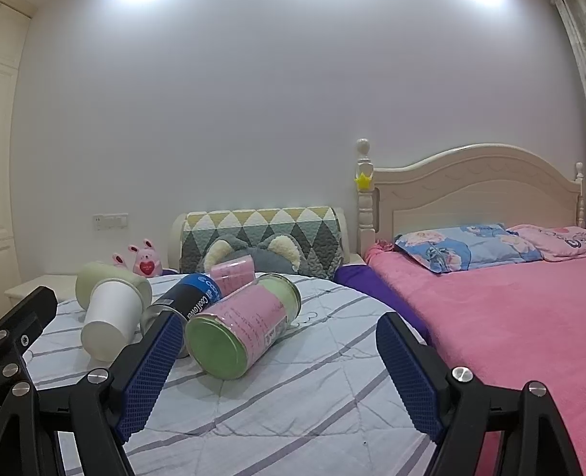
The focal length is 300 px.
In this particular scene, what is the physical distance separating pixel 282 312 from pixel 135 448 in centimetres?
19.1

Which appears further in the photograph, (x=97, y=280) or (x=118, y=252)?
(x=118, y=252)

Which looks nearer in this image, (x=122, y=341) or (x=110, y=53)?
(x=122, y=341)

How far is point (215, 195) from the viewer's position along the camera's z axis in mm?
1328

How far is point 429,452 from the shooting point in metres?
0.15

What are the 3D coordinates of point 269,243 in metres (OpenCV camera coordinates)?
(-0.086, 0.020, 1.085)

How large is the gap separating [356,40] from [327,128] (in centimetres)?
50.1

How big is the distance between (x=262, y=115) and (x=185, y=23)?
686 millimetres

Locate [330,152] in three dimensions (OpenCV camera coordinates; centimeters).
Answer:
(16.9, -38.4, 129.6)

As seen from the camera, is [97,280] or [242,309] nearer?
[242,309]

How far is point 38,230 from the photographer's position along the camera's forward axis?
52.95 inches

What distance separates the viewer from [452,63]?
121.1 centimetres

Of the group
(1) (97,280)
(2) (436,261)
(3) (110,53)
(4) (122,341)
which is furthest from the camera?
(3) (110,53)

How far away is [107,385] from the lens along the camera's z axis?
0.209 ft

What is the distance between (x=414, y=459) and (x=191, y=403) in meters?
0.17

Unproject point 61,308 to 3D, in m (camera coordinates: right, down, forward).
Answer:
(-0.375, 0.115, 0.366)

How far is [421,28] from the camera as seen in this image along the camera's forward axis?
1.17 meters

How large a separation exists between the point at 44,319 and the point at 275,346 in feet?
0.76

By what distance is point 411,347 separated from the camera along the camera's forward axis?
3.48 inches

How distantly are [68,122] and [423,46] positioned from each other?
1970 millimetres

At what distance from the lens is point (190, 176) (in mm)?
1309

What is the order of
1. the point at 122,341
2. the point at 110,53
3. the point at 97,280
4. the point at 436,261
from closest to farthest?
the point at 122,341 → the point at 97,280 → the point at 436,261 → the point at 110,53

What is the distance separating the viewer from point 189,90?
1.23m
